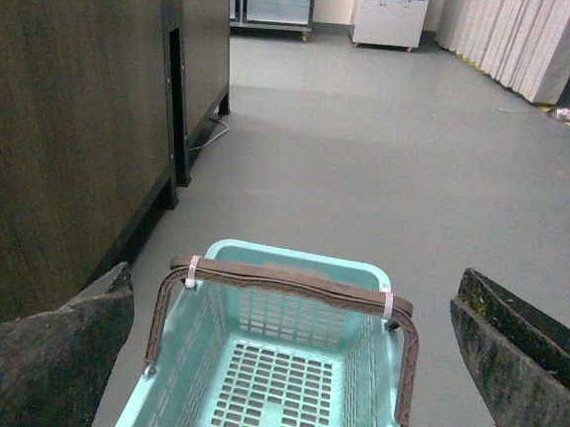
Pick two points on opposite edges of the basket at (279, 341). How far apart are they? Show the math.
Actual size ~ 27.6 cm
Opposite edges: (151, 333), (416, 333)
Size in the image = 416 - 151 = 265 px
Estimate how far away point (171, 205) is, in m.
1.103
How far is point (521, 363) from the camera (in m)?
0.074
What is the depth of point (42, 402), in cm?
6.7
